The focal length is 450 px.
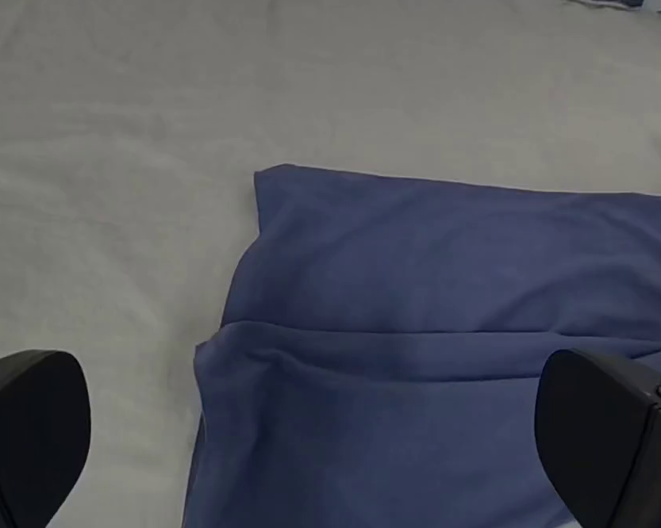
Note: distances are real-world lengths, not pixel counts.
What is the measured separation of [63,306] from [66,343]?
0.032 meters

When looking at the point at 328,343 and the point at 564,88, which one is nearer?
the point at 328,343

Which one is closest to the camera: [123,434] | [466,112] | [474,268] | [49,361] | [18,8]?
[49,361]

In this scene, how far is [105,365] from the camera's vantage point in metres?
0.290

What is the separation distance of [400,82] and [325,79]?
9.4 cm

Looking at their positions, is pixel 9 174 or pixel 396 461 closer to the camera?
pixel 396 461

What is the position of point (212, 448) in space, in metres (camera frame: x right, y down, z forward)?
(-0.069, 0.116, 0.261)

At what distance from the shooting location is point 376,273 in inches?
13.88

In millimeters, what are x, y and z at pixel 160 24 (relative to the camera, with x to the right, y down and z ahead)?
(-260, -348, 575)

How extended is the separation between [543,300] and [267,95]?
35.7cm

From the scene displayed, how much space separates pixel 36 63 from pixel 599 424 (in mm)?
679

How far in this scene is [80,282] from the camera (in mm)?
321

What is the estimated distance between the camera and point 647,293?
348 millimetres

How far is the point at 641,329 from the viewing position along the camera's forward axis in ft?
1.085

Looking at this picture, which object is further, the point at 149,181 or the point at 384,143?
the point at 384,143

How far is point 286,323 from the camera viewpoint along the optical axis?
32.0cm

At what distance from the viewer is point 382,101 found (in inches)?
19.15

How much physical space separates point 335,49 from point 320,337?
16.41 inches

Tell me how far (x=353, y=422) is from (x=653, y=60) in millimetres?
814

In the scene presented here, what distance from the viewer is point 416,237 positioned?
1.230 ft

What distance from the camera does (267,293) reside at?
0.329 metres

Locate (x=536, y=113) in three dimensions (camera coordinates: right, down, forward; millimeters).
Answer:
(259, -173, 499)

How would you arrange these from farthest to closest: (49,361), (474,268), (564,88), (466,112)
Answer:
(564,88) > (466,112) > (474,268) > (49,361)
